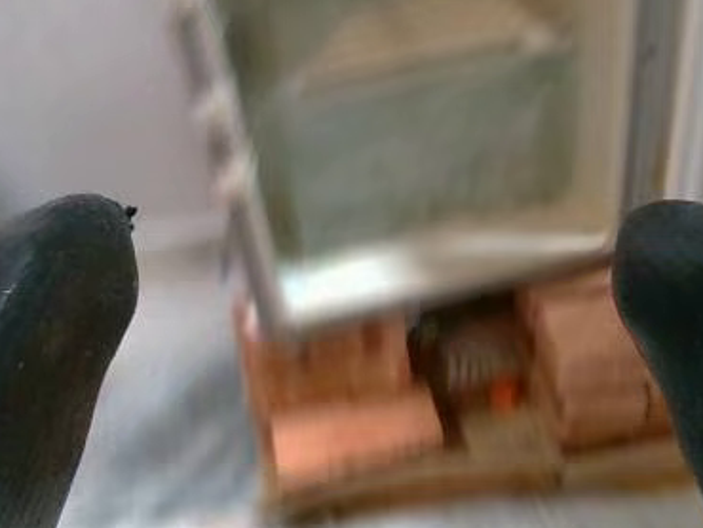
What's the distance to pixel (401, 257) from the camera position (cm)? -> 92.5 cm
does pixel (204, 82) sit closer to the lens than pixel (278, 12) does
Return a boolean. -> true
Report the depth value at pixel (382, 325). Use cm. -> 92.9 cm
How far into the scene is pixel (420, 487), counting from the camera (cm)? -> 93.0 cm
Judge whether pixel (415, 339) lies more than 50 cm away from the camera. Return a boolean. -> true
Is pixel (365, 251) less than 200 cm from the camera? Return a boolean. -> true
